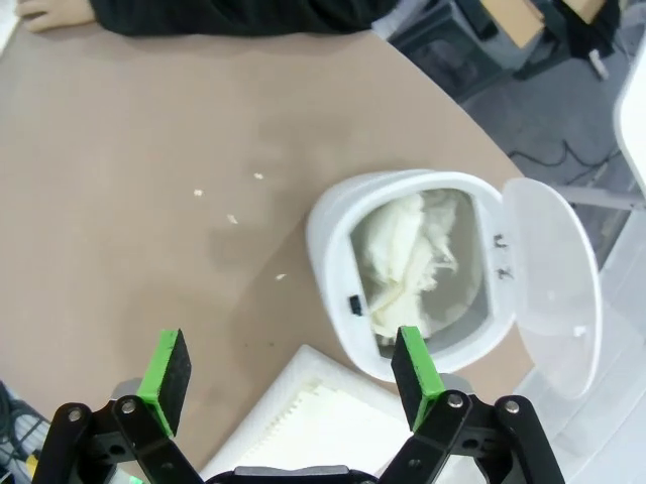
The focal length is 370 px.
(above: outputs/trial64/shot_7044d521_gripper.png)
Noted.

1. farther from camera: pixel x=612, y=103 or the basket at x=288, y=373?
pixel x=612, y=103
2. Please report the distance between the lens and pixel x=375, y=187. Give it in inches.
8.3
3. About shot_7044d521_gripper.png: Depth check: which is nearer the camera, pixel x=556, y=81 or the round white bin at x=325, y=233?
round white bin at x=325, y=233
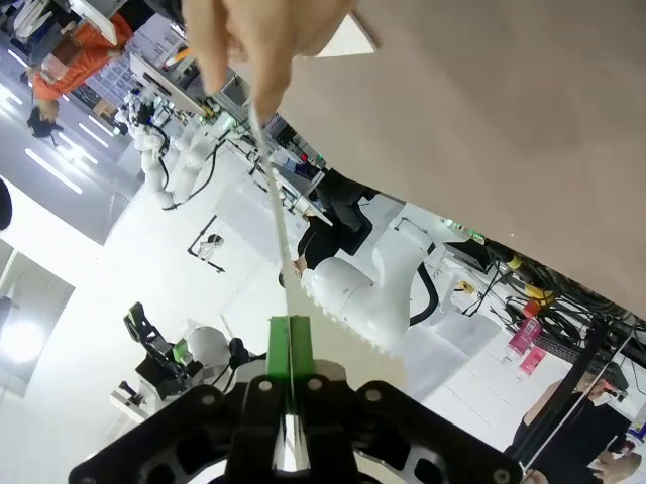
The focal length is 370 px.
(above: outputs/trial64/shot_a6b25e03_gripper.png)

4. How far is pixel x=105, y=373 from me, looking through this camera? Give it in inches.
112.3
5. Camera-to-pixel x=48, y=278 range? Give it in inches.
111.2
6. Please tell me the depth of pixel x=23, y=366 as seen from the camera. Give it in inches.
110.2
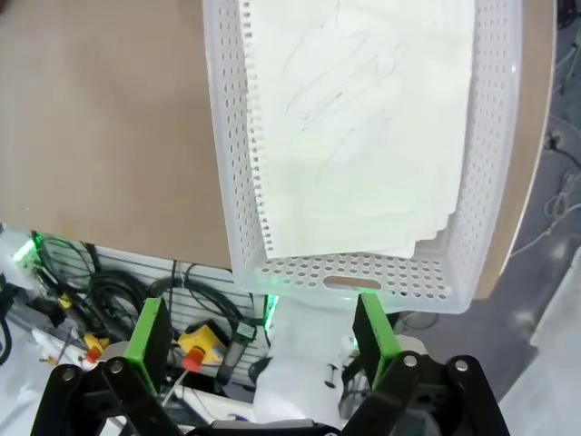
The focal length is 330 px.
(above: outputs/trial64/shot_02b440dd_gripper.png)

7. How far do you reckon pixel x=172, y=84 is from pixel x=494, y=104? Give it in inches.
11.3
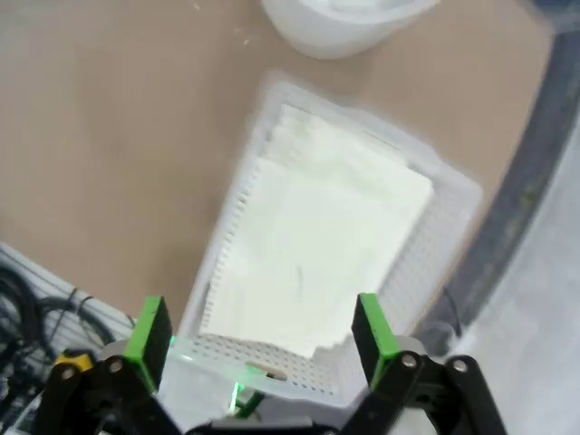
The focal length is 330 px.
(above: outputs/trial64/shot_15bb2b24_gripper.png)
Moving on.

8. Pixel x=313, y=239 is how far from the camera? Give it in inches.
13.9
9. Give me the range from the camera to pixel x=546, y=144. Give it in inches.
47.1
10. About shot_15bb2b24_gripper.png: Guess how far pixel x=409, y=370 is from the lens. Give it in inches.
3.5
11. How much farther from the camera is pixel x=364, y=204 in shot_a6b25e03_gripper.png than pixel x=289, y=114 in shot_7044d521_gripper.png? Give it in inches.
112.0
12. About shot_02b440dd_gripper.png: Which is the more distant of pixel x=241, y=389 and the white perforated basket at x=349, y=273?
pixel x=241, y=389
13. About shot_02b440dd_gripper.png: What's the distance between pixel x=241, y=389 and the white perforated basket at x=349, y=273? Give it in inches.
24.6
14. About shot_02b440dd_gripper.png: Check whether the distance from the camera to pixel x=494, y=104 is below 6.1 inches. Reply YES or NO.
NO
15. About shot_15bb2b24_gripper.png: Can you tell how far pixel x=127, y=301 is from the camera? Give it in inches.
14.8
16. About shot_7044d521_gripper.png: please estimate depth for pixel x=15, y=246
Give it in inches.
11.7
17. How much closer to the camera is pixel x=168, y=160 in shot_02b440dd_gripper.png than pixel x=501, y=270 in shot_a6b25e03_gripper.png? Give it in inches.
23.8
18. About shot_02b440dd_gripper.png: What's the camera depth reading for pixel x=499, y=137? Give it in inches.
7.7
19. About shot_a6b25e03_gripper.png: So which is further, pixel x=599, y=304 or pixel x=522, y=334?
pixel x=522, y=334
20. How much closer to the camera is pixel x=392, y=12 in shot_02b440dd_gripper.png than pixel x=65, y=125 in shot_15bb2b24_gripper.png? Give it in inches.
3.3
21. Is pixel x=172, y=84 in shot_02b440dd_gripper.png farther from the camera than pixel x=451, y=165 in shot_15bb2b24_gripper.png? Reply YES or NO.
NO
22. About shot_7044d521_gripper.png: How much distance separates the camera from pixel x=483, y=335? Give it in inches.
9.3
